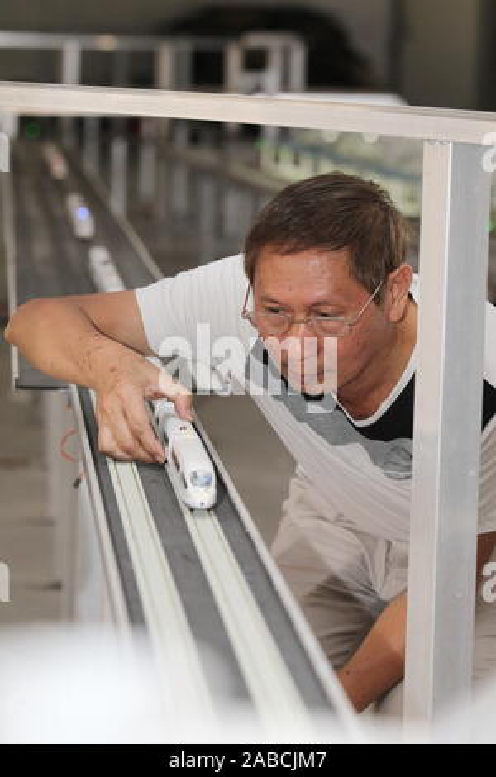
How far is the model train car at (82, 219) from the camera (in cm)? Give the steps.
Edges: (73, 192), (88, 240)
Physical size ≈ 11.1 cm
Size in the image = √((88 - 73)² + (240 - 192)²) = 50 px
Focal length ≈ 1910 px
Depth = focal length × physical size / size in the image = 1910 × 11.1 / 50 = 424.0 cm
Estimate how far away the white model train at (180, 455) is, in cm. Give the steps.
Edges: (165, 399), (206, 511)
Physical size ≈ 11.1 cm
Size in the image = √((206 - 165)² + (511 - 399)²) = 119 px
Depth = focal length × physical size / size in the image = 1910 × 11.1 / 119 = 178.2 cm
